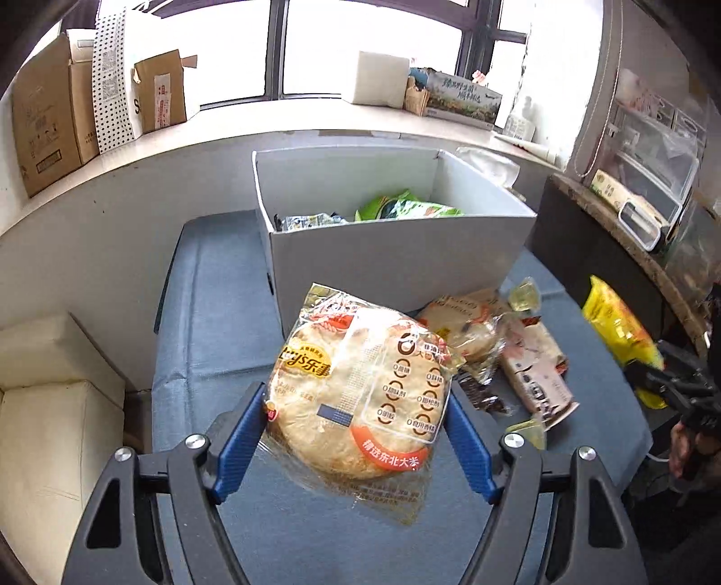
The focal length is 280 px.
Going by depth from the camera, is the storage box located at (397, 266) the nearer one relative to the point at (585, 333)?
yes
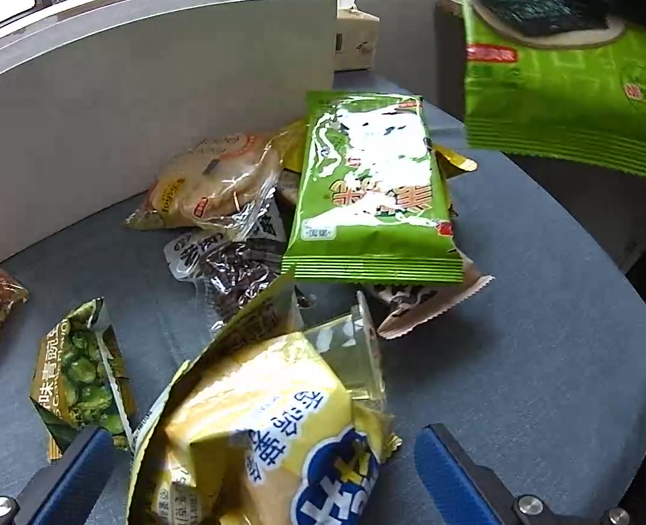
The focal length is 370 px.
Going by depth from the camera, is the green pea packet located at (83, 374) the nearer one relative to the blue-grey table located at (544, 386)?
yes
